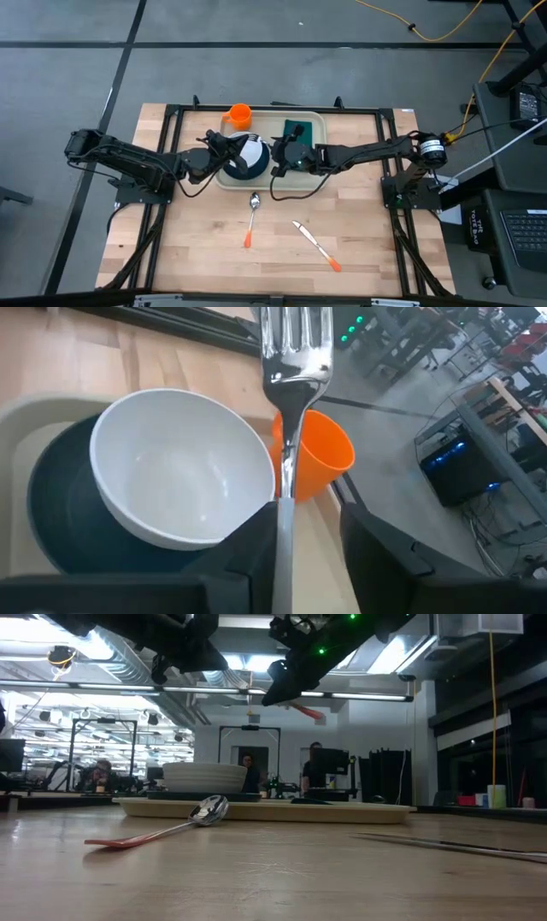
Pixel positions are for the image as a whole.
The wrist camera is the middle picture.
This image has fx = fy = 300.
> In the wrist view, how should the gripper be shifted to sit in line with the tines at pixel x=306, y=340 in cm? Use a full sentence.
To point right at the tines at pixel x=306, y=340, I need to shift 0.1 centimeters to the left and 6.2 centimeters up.
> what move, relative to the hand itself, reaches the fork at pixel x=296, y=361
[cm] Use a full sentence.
Getting the fingertips onto the fork at pixel x=296, y=361 requires moving 0.5 centimeters to the left, 5.5 centimeters up and 1.9 centimeters forward.
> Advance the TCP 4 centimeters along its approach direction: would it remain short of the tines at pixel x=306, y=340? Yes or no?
No.
